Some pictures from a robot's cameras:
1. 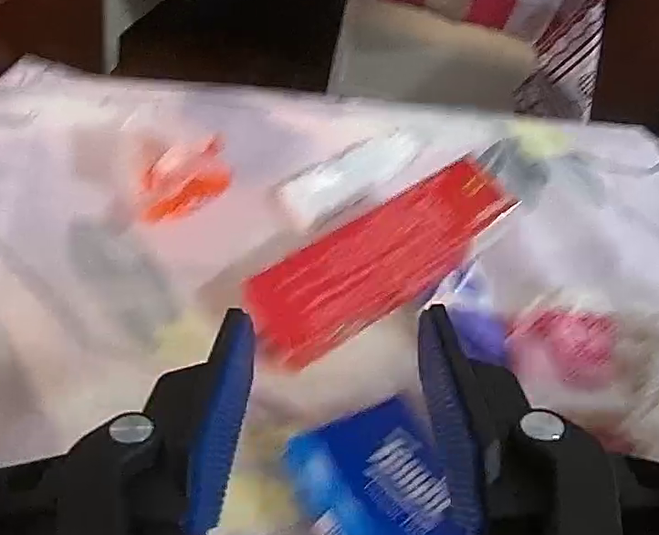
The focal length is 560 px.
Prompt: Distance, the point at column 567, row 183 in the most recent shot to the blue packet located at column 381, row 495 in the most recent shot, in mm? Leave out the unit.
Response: 263

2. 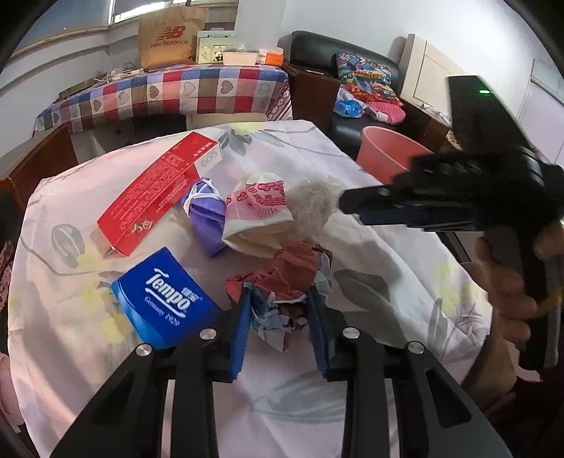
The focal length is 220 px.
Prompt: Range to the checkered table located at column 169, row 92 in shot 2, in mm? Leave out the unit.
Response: 632

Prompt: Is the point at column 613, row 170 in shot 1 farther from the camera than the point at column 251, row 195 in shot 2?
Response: yes

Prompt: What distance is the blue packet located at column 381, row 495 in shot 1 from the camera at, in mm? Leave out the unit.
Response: 197

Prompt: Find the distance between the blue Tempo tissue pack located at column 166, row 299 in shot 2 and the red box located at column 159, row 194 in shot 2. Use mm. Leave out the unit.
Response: 96

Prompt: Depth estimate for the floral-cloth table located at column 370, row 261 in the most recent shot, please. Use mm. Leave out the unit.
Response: 197

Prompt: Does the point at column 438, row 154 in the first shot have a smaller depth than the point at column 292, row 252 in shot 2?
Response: no

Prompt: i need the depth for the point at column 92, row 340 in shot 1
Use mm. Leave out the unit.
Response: 243

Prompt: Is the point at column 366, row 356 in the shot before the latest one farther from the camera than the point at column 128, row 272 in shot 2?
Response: yes

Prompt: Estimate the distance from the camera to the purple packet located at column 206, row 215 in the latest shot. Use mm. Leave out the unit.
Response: 180

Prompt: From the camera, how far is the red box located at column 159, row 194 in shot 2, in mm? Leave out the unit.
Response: 165

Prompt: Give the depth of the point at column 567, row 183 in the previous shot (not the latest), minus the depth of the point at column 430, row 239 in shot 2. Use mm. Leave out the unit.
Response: 145

